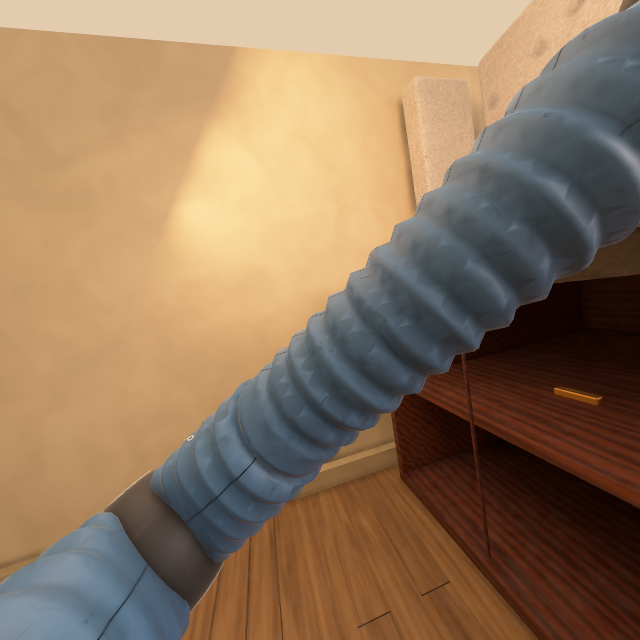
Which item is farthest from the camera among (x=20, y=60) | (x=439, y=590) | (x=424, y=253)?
(x=20, y=60)

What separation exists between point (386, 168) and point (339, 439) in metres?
1.93

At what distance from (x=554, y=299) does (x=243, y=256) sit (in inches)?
84.23

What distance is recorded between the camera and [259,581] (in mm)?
1071

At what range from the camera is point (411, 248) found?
0.13m

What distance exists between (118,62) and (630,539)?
10.406 feet

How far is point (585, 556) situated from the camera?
91.8 centimetres

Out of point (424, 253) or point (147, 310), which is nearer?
point (424, 253)

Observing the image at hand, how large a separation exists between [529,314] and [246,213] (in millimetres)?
1976

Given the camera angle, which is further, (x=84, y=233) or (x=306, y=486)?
(x=306, y=486)

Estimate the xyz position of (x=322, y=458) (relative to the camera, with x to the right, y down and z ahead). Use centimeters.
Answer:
(0.2, 9.4, 16.8)

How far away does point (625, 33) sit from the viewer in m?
0.09

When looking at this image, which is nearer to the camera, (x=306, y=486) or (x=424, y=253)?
(x=424, y=253)

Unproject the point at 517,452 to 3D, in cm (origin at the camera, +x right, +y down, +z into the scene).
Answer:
(120.6, 80.9, 150.2)

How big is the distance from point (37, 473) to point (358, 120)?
8.914ft

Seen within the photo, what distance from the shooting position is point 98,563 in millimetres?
138

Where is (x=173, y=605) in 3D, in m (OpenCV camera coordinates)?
(-0.097, 0.188, 0.162)

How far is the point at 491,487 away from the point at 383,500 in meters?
0.56

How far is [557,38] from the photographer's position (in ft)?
3.84

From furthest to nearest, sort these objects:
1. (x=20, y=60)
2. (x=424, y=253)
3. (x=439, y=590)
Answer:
(x=20, y=60) > (x=439, y=590) > (x=424, y=253)

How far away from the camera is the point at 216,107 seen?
141.2cm

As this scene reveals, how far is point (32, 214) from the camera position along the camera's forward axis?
122.3 centimetres

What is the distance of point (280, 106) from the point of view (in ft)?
4.91
